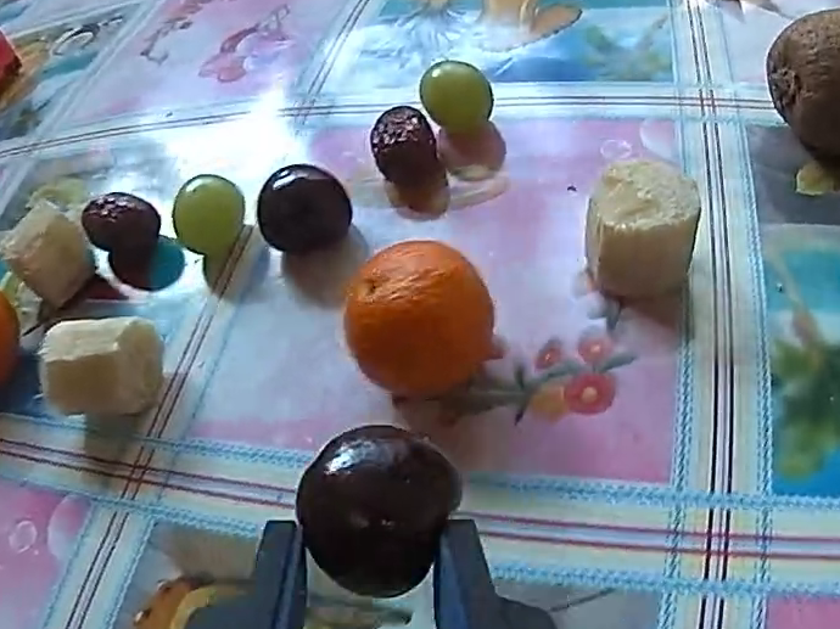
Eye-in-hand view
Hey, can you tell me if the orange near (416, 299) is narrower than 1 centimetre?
no

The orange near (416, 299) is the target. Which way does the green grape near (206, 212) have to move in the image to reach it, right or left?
right

